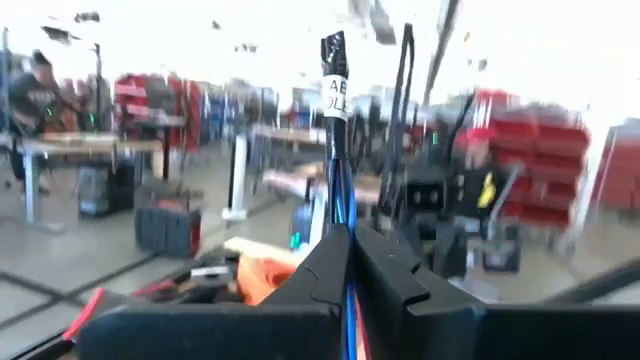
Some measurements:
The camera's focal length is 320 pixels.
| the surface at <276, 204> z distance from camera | 4228 millimeters |
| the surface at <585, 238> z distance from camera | 3617 millimeters |
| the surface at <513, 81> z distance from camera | 3495 millimeters |
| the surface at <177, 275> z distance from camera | 558 millimeters |
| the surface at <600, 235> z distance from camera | 3623 millimeters |
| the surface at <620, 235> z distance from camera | 3578 millimeters |
